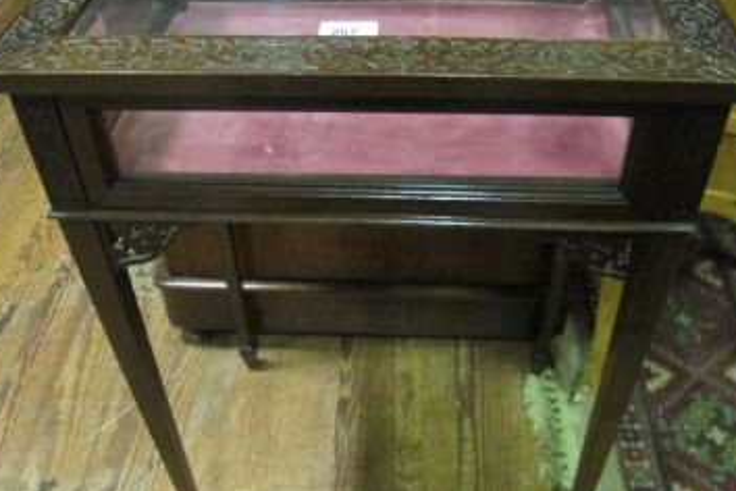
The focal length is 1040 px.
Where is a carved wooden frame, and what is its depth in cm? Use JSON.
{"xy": [381, 55], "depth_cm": 77.3}
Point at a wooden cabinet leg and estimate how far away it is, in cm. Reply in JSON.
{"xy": [136, 365], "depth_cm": 100.2}
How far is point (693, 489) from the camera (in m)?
1.317
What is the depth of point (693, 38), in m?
0.784
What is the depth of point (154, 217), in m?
0.865
